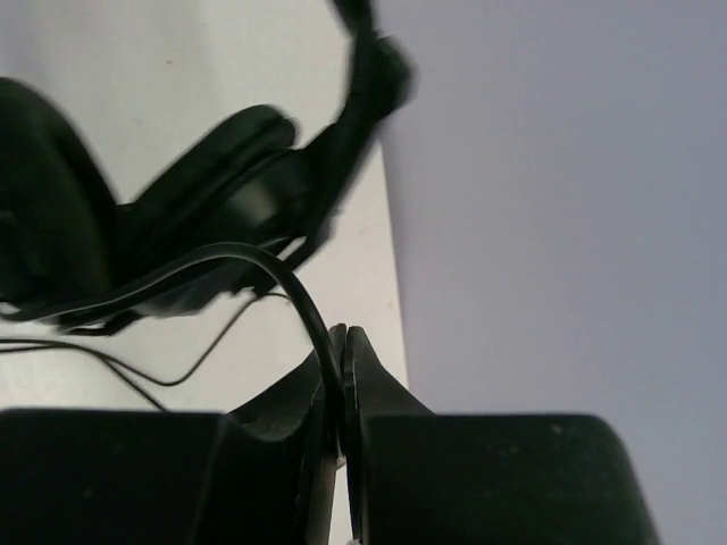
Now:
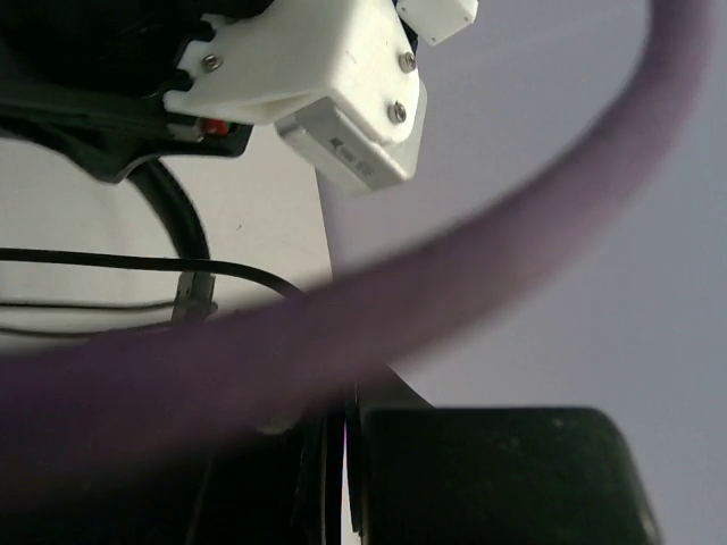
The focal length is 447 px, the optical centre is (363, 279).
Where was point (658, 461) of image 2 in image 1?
[711, 396]
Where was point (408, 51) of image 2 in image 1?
out of view
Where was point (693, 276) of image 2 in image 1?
out of view
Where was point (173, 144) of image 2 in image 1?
moved
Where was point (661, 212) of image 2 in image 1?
out of view
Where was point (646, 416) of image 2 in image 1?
[706, 349]
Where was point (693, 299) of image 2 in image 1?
out of view
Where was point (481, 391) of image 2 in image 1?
[527, 312]
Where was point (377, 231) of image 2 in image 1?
[431, 139]
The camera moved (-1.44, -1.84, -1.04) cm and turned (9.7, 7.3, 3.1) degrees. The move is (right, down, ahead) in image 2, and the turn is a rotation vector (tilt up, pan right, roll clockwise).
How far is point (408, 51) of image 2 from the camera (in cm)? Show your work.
In image 1: out of view, so can't triangulate
Depth ≈ 13.4 cm
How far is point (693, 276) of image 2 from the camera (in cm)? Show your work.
In image 1: out of view, so can't triangulate
Depth ≈ 46.6 cm
